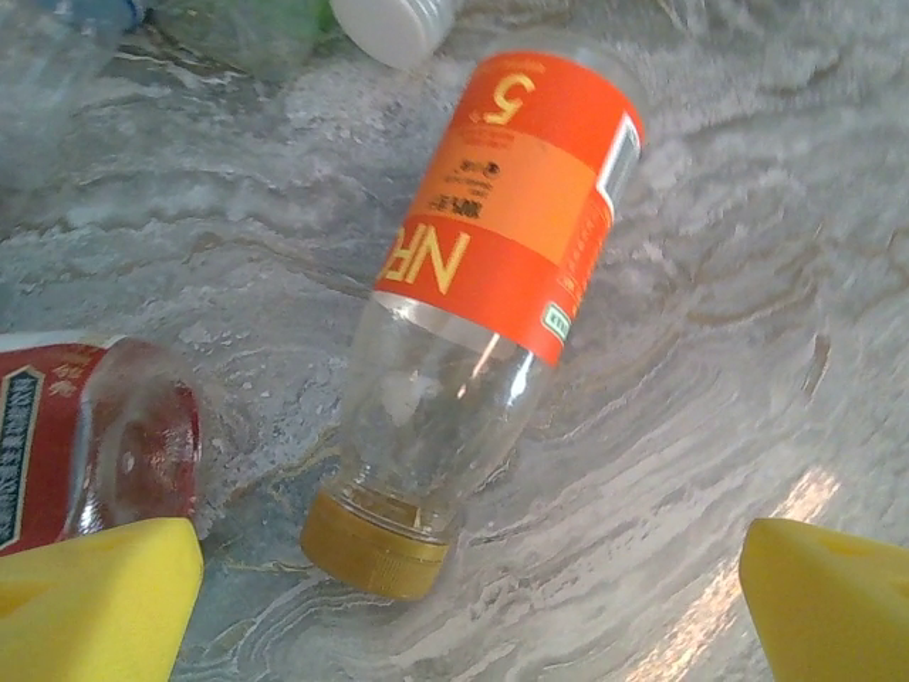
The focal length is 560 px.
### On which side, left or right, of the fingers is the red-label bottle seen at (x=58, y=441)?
left

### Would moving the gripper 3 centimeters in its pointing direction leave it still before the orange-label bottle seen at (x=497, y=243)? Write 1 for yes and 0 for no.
1

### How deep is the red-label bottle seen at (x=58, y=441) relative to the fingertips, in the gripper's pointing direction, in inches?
about 1.1 inches

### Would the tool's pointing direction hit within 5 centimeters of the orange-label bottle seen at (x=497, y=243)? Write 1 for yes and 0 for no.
1

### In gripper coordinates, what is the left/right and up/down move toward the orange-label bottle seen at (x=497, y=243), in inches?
0.3 inches right, then 1.3 inches up

